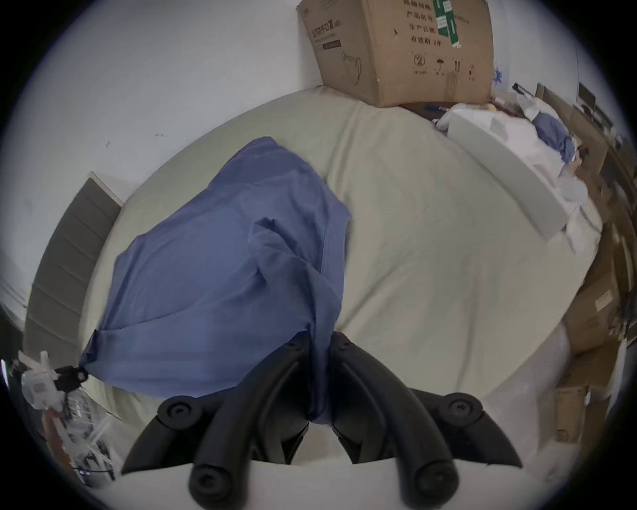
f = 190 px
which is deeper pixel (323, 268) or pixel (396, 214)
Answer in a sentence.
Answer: Measured from the camera, the farther of pixel (323, 268) and pixel (396, 214) is pixel (396, 214).
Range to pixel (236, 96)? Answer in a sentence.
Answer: From where the picture was taken, pixel (236, 96) is about 26.6 inches away.
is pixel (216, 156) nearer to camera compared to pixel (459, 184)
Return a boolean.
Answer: False
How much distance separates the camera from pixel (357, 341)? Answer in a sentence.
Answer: Looking through the camera, pixel (357, 341) is about 6.2 inches away.
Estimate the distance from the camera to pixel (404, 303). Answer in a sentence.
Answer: The distance from the camera to pixel (404, 303) is 6.5 inches.
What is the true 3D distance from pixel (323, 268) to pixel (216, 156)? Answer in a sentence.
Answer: The distance from pixel (323, 268) to pixel (216, 156) is 20.8 inches.
